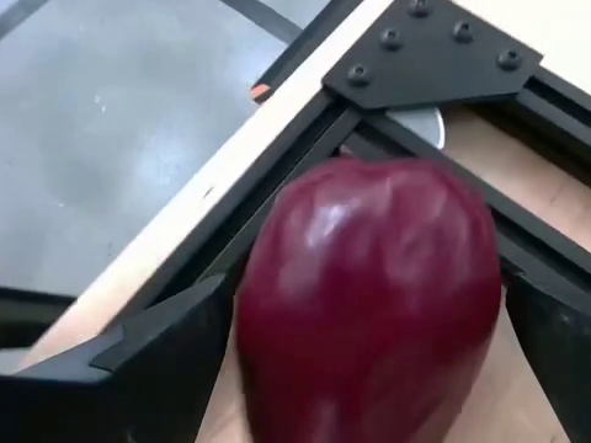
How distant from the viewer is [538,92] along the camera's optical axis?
0.510 feet

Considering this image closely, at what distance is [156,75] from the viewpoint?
4.229ft

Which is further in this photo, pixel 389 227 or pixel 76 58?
pixel 76 58

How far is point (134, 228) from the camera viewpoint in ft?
3.72

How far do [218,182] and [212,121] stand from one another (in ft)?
3.64

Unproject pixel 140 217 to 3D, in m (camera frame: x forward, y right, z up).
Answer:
(1.143, -0.415, 0.012)

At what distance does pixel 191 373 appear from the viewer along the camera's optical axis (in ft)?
0.28

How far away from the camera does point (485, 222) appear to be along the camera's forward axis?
0.333 ft

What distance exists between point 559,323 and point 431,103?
0.10m

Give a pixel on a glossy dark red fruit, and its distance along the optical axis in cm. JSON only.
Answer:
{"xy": [369, 295], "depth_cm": 8.9}

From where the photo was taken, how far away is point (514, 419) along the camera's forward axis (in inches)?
5.22

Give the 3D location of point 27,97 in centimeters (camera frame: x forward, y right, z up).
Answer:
(131.3, -80.7, 37.7)

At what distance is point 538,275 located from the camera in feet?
0.42

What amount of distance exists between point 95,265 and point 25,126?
51.2 cm

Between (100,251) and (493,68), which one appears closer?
(493,68)

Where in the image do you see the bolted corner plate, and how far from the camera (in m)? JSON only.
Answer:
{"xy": [434, 55], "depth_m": 0.159}

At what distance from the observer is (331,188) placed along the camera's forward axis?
0.322 ft

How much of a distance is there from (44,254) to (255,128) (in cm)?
117.4
